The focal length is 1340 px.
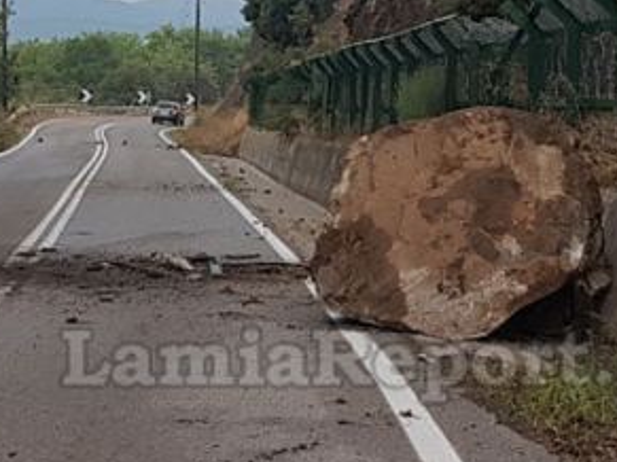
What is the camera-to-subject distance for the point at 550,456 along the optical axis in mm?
6161

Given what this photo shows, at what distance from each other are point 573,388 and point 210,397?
2.04m

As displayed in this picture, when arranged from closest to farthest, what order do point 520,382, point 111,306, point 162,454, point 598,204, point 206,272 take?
point 162,454
point 520,382
point 598,204
point 111,306
point 206,272

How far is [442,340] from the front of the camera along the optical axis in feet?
30.3

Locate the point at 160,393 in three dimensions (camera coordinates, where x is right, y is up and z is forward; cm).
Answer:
(-85, -94, 779)

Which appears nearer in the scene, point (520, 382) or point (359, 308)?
point (520, 382)

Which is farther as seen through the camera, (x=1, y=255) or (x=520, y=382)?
(x=1, y=255)

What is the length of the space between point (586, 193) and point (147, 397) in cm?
350

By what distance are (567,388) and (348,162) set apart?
3.71 meters

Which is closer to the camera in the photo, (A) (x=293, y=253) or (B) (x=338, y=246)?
(B) (x=338, y=246)

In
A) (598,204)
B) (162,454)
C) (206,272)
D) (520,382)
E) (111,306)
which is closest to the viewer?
(162,454)

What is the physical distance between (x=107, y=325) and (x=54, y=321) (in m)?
0.50

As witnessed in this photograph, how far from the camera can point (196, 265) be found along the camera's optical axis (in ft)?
44.3

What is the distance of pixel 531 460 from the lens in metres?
6.09

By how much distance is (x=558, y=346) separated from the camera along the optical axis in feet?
29.5

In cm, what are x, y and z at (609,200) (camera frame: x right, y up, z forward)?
(225, 23, 993)

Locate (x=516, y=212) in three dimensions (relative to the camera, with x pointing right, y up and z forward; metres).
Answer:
(1.45, 0.13, 9.34)

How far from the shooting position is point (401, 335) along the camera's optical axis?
949cm

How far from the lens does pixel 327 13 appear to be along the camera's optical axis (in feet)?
189

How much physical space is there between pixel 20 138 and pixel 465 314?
4925 centimetres

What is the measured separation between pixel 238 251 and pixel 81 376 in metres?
6.67

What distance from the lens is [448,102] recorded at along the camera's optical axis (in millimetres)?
16980

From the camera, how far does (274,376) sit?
8216mm
